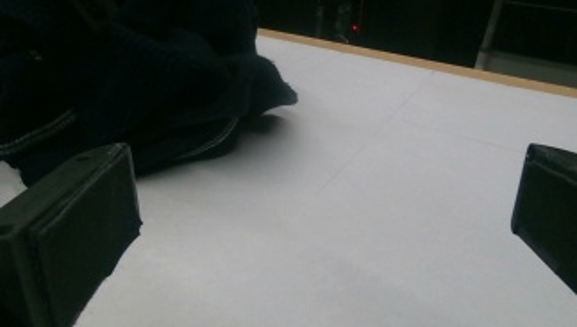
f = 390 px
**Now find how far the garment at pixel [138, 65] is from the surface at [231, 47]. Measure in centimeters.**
6.6 cm

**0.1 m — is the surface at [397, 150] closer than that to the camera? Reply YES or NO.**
NO

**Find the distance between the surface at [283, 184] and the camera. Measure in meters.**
0.255 m

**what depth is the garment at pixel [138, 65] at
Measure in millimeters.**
225 mm

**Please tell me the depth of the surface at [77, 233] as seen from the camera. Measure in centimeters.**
6.9 cm

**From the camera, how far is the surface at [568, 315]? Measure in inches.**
7.0 in

